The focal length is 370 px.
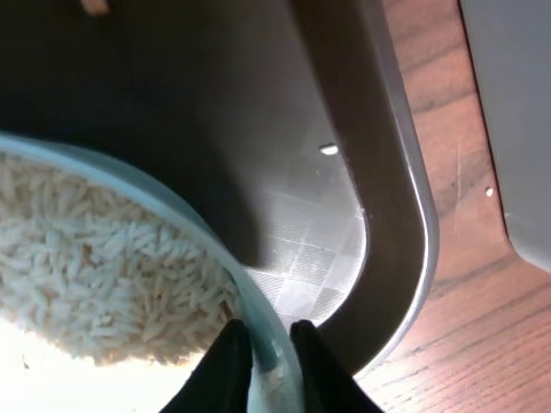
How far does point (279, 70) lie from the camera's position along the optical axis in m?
0.09

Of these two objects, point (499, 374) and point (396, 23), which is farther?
point (499, 374)

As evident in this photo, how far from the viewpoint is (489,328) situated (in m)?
0.15

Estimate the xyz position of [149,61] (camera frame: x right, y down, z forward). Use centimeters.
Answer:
(-2.8, -3.3, 8.3)

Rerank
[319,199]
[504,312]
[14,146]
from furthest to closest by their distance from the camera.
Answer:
1. [504,312]
2. [319,199]
3. [14,146]

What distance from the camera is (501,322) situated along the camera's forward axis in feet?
0.48

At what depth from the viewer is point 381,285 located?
11.6 cm

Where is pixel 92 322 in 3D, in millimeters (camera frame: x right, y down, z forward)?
(-47, 30, 94)

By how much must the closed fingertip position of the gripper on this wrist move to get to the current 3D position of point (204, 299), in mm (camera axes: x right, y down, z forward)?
(-15, -10, 1)

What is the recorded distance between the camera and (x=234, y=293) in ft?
0.32

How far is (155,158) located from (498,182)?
0.344ft

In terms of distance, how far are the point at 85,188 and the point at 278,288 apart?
0.200 ft

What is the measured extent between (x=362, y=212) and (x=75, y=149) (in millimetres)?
78

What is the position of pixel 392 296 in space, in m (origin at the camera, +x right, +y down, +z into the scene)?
(0.035, 0.027, 0.115)

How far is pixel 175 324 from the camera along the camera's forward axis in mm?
97

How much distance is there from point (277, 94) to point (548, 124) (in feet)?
0.22

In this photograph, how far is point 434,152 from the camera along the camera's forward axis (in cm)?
11.1

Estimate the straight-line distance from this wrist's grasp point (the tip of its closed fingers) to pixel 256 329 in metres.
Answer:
0.003

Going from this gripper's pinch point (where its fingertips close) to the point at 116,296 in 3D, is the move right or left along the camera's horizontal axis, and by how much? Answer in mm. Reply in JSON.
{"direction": "left", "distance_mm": 37}

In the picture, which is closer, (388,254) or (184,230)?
(184,230)

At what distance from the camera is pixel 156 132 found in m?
0.09

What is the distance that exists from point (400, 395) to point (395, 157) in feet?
0.34

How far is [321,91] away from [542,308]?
0.420ft

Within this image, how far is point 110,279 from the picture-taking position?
0.301 feet

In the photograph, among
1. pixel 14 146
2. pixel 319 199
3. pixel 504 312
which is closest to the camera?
pixel 14 146

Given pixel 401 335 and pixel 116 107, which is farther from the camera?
pixel 401 335

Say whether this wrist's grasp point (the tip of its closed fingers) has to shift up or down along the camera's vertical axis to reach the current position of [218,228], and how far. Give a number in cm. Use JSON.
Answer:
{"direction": "up", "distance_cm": 2.8}
